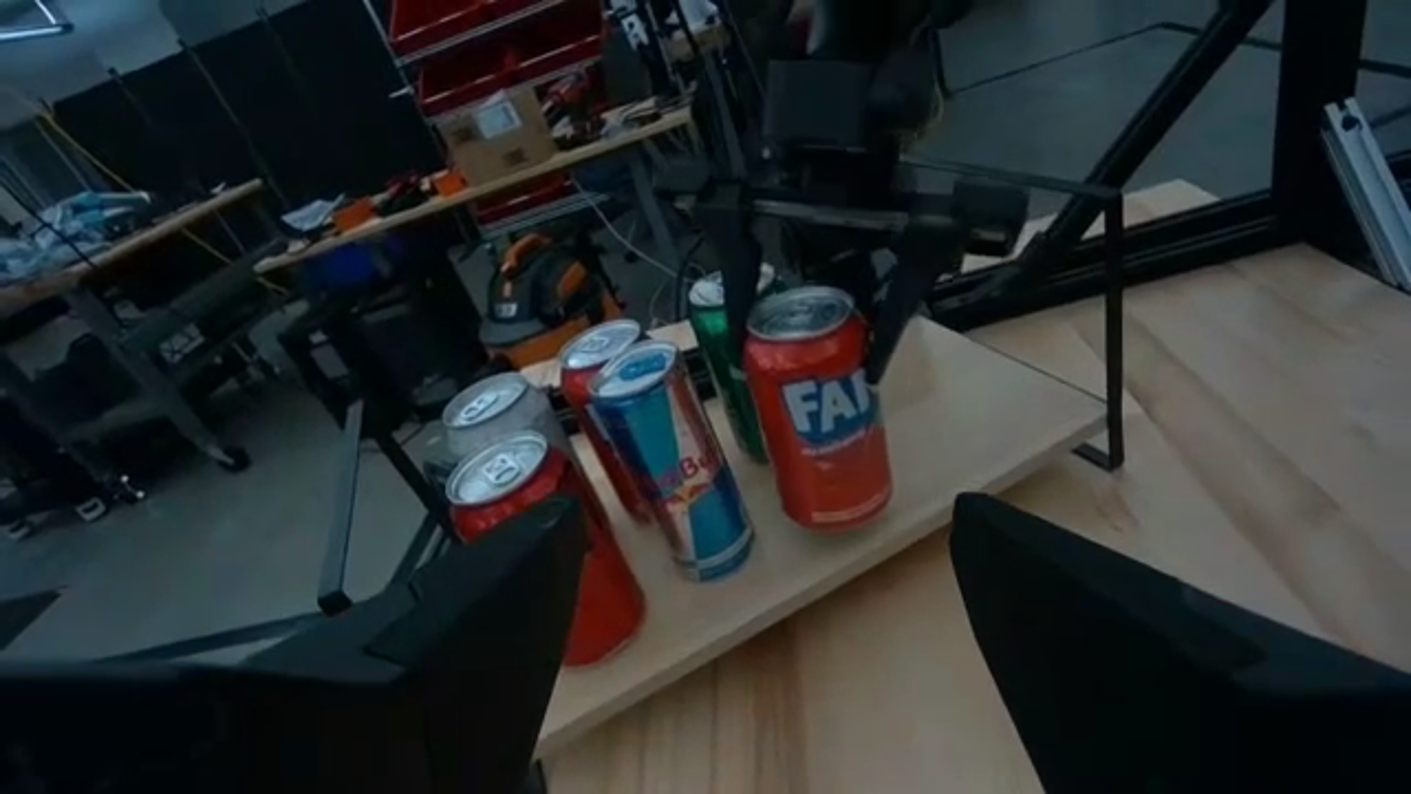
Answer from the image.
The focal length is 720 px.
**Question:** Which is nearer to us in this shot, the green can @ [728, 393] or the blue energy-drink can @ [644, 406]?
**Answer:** The blue energy-drink can.

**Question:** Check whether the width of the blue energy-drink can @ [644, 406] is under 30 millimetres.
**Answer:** No.

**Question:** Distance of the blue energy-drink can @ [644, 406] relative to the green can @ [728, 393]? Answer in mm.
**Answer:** 112 millimetres.

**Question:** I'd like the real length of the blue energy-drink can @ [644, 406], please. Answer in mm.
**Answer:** 138 millimetres.

